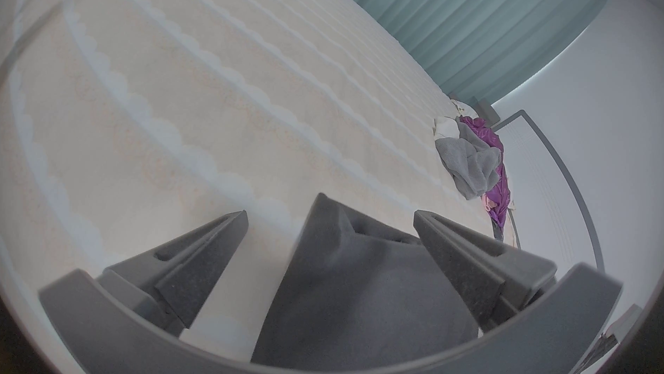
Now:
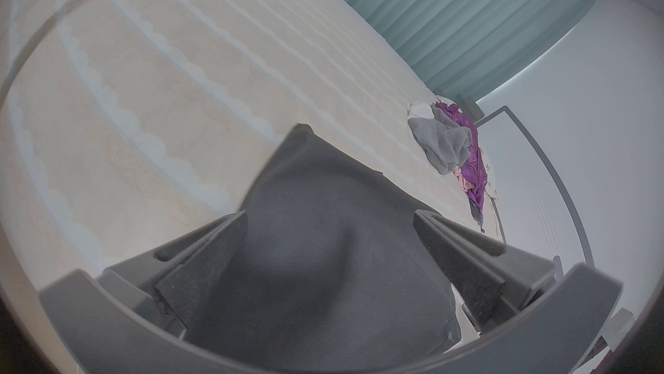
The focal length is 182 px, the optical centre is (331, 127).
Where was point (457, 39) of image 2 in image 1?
[472, 40]
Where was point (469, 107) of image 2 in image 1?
[484, 111]
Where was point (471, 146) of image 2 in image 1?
[498, 166]
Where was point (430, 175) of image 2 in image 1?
[459, 207]
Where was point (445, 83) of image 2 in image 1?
[459, 85]
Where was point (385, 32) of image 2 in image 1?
[397, 33]
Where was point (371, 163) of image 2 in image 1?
[406, 217]
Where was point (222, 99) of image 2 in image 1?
[207, 178]
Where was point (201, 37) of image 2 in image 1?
[175, 70]
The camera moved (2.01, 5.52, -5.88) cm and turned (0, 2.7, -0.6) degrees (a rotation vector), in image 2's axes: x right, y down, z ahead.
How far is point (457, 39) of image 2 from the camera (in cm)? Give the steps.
In image 1: (472, 40)
Lens distortion: too large to triangulate
Depth by eye ~ 123.2 cm
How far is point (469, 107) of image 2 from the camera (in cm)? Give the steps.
In image 1: (484, 111)
Lens distortion: too large to triangulate
Depth by eye ~ 144.4 cm
